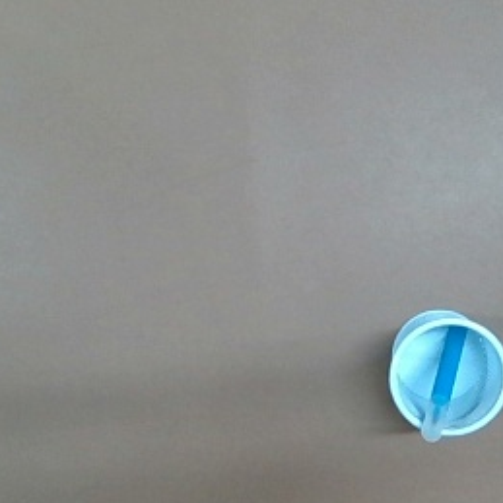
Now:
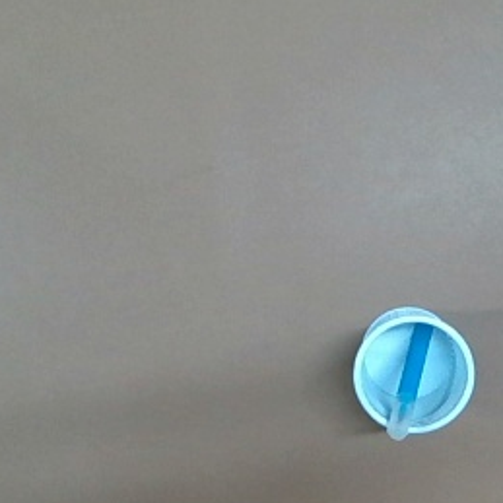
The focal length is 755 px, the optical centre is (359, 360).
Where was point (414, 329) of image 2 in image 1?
[448, 331]
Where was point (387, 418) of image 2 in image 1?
[421, 420]
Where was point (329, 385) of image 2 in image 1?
[360, 384]
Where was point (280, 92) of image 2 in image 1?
[327, 88]
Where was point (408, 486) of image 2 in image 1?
[432, 488]
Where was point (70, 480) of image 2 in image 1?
[93, 466]
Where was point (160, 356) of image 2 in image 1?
[191, 346]
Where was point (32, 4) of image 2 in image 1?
out of view
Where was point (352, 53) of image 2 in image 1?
[401, 53]
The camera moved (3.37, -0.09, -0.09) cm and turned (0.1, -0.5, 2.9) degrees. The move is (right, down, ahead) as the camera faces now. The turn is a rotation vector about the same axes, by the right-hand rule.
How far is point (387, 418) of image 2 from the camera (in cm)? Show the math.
In image 1: (421, 420)
Lens distortion: small
Corrected for the turn = (421, 420) rotated by (-0.1, 0.5, -2.9) degrees = (431, 418)
Parallax in x = 431 − 387 = 44 px
Pixels from centre = 431 − 359 = 72 px
Depth = (focal length × move right − pixels from centre × move ahead) ÷ parallax = (755 × 3.37 − 72 × (-0.09)) ÷ 44 = (2544.35 − (-6.48)) ÷ 44 = 2550.83 ÷ 44 = 58.0 cm
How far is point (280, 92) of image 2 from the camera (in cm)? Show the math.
In image 1: (327, 88)
Lens distortion: small
Corrected for the turn = (327, 88) rotated by (-0.1, 0.5, -2.9) degrees = (320, 91)
Parallax in x = 320 − 280 = 40 px
Pixels from centre = 320 − 359 = -39 px
Depth = (focal length × move right − pixels from centre × move ahead) ÷ parallax = (755 × 3.37 − (-39) × (-0.09)) ÷ 40 = (2544.35 − 3.51) ÷ 40 = 2540.84 ÷ 40 = 63.5 cm
